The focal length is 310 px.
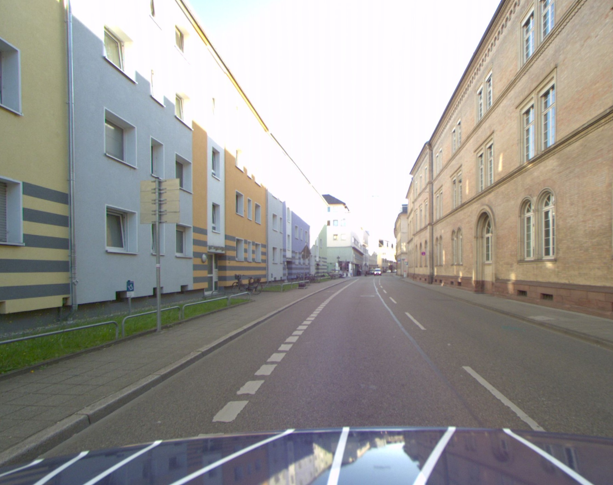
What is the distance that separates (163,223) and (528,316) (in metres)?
11.2

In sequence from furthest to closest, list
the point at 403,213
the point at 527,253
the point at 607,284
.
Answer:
the point at 403,213 > the point at 527,253 > the point at 607,284

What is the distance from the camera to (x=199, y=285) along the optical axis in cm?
1471

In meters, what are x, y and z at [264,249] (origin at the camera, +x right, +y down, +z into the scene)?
(-2.93, 0.58, 24.13)

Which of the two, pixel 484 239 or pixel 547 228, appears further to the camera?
pixel 484 239

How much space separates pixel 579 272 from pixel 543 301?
2.32m

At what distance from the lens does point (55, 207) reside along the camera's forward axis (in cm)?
846

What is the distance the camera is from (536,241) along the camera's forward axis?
11.6 metres

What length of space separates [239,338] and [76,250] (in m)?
4.89

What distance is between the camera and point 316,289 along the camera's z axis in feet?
76.7

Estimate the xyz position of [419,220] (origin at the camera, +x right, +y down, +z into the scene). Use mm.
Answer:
(13504, -2581, 35756)

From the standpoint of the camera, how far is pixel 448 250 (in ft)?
80.1

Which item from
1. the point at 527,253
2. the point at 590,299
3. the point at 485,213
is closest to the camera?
the point at 590,299

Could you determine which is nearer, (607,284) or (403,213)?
(607,284)

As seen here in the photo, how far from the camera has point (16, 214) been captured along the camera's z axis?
24.8 feet

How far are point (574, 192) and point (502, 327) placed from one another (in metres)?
5.27

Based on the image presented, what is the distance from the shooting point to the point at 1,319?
279 inches

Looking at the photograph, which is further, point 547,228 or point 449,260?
point 449,260

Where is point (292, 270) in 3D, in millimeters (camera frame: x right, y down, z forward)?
(-1180, 2915, 31807)

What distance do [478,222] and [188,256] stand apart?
1592cm

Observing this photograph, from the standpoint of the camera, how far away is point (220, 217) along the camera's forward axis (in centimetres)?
1727

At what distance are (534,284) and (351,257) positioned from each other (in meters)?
53.7

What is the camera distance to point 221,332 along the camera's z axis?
8138mm
